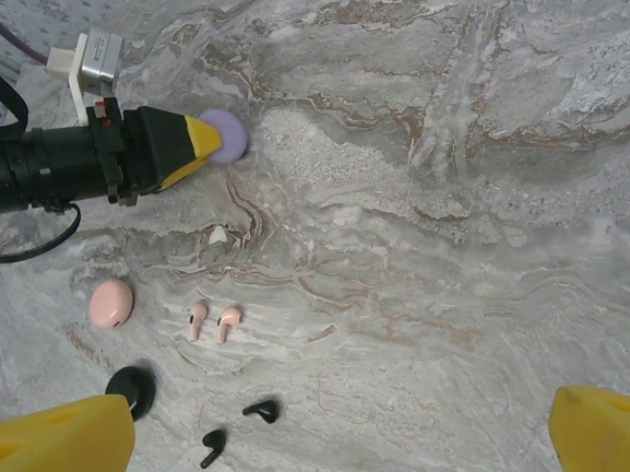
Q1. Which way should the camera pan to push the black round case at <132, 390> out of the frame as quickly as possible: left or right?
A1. right

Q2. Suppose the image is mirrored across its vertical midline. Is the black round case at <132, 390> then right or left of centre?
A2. right

